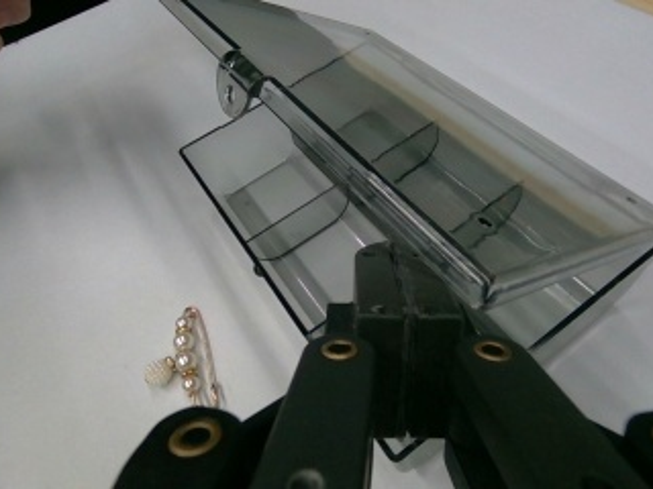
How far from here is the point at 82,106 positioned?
360 mm

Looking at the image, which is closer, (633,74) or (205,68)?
(633,74)

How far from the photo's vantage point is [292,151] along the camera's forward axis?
27.0 centimetres

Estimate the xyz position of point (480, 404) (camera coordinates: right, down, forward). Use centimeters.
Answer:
(2.1, 2.2, 5.9)

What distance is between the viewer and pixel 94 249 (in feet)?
0.879

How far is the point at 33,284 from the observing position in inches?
10.36

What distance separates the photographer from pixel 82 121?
34.8 centimetres

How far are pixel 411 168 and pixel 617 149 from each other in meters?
0.110

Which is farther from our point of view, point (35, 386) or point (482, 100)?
point (482, 100)

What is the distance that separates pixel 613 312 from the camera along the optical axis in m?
0.184

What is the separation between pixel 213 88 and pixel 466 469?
327 millimetres

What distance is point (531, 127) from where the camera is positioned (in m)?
0.250

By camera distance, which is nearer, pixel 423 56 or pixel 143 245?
pixel 143 245

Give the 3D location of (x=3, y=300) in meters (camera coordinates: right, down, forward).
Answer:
(-0.186, 0.032, 0.261)

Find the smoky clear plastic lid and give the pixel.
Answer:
(443,153)

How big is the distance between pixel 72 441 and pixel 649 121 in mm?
334

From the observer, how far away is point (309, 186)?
10.14 inches

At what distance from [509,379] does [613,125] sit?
23.8cm
